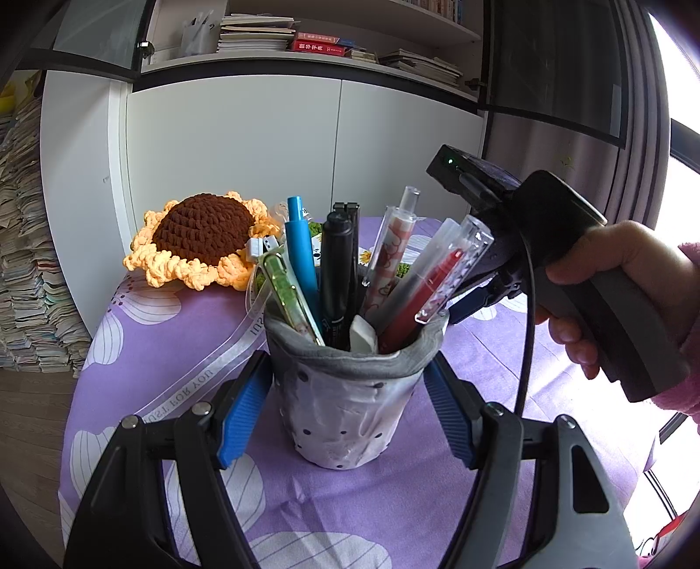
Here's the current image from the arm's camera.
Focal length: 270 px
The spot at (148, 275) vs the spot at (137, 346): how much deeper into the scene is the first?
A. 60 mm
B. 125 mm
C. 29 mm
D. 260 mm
C
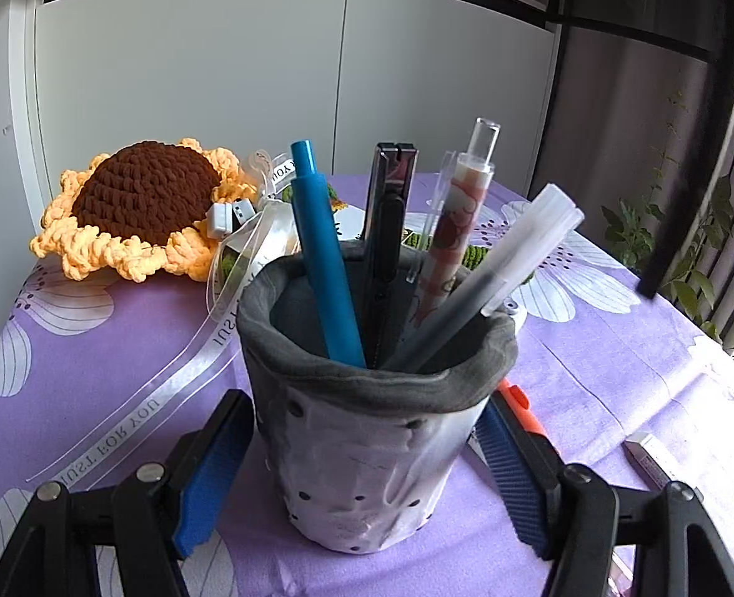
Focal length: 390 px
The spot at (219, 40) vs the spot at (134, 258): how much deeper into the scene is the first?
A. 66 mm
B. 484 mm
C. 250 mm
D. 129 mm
C
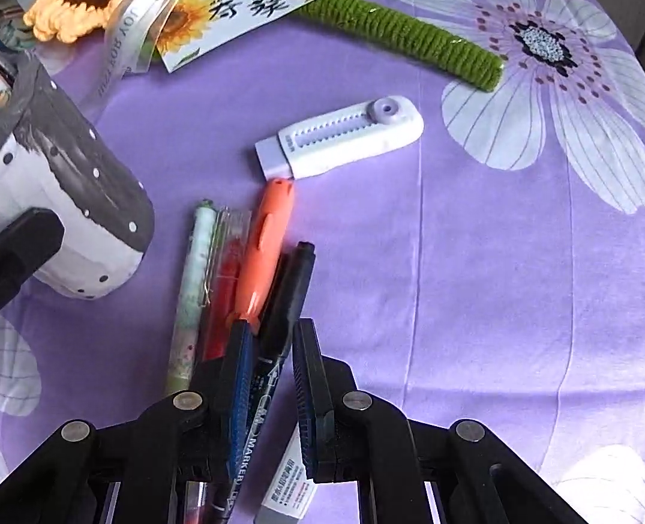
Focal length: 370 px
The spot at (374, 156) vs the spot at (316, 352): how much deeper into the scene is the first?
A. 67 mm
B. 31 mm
A
